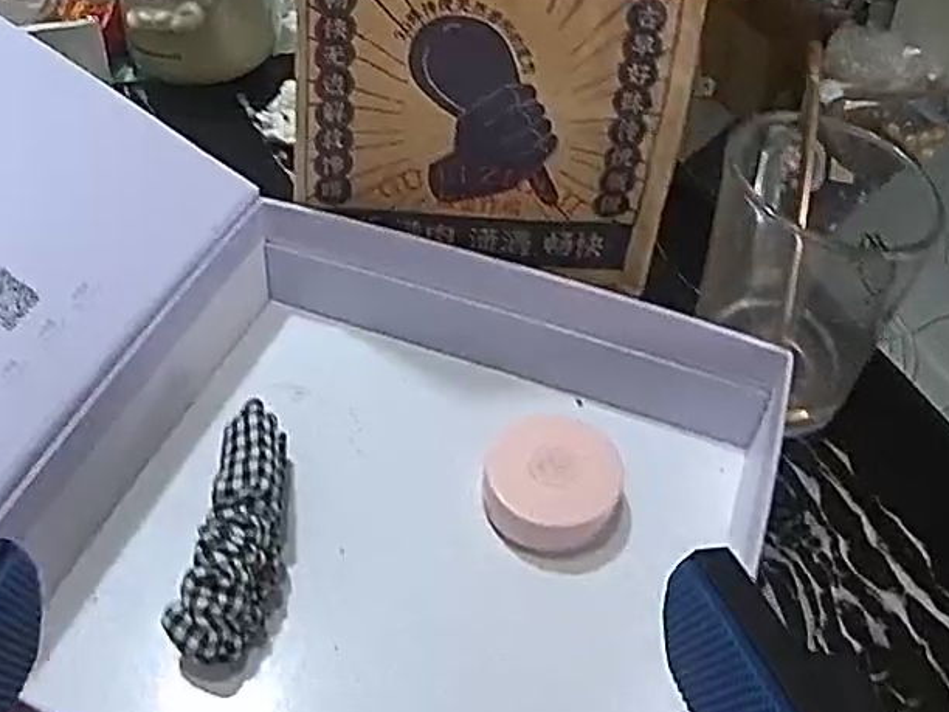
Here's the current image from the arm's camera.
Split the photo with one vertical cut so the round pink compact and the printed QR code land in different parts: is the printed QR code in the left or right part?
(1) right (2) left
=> (2)
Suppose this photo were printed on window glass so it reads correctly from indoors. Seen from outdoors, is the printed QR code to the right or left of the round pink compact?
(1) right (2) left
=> (1)
